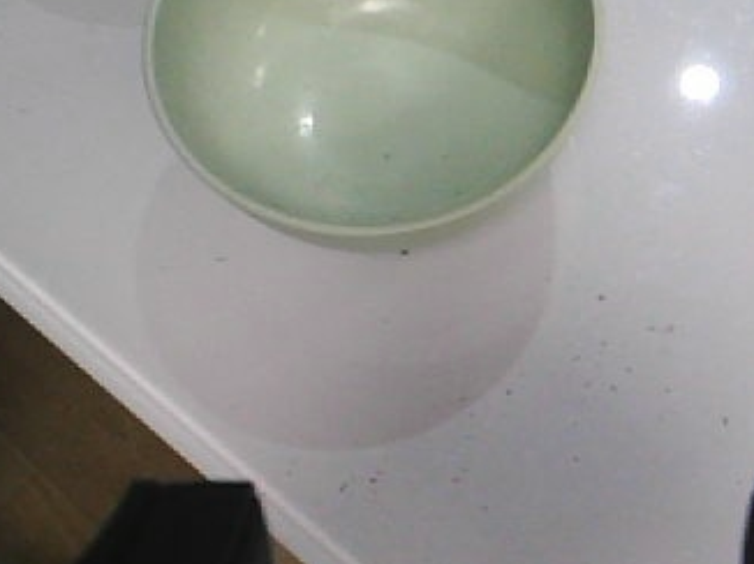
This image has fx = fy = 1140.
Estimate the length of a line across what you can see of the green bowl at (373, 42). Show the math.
Actual span ≈ 12.8 cm
Edges: (146, 43), (593, 43)
Span in the image = 593 − 146 = 447 px
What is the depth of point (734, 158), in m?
0.382
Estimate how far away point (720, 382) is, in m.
0.352
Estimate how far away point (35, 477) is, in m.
1.082
